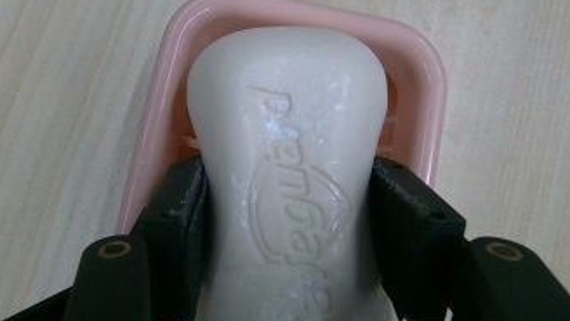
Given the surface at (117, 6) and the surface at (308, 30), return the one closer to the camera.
surface at (308, 30)
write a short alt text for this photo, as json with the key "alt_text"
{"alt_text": "a white bar of soap in a pink dish, held between two dark gripper fingers"}
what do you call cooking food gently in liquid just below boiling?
simmering
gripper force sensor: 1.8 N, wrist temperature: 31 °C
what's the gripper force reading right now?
1.8 N
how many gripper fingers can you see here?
there are two gripper fingers in view.
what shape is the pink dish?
it's a rectangle with rounded corners.
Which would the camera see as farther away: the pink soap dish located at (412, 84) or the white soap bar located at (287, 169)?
pink soap dish
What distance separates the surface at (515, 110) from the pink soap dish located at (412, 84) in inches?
2.4
